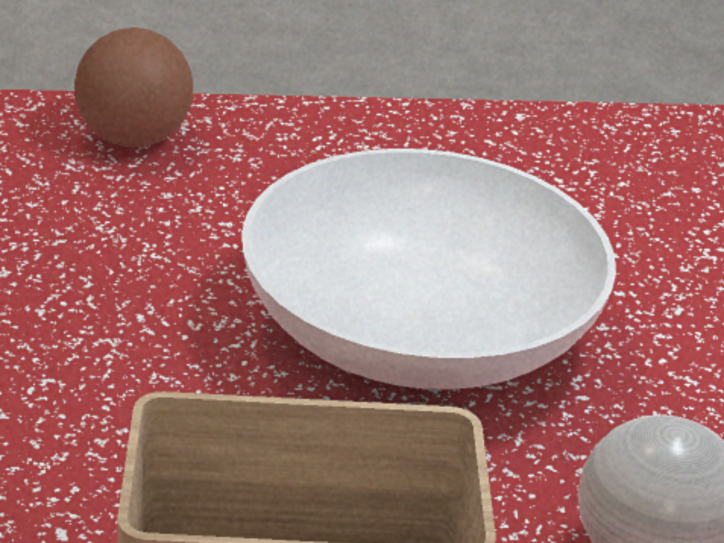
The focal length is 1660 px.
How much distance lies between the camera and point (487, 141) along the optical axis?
82.7 centimetres

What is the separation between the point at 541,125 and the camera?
844 mm

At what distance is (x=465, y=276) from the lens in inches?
28.39

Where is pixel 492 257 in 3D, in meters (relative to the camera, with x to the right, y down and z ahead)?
(0.056, -0.006, 0.725)

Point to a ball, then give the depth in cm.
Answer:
[664, 498], 55.0 cm

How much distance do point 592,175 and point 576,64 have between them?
6.921 ft

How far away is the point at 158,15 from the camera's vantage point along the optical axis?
292.3 cm

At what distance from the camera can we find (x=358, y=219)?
28.72 inches

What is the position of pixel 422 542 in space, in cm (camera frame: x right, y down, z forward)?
(2.1, 9.3, 57.2)

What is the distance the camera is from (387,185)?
73.4 centimetres

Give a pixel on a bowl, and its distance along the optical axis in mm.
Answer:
(427, 266), 726 mm

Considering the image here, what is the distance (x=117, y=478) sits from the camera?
0.604 metres

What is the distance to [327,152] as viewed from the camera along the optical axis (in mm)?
807

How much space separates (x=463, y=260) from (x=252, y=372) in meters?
0.118
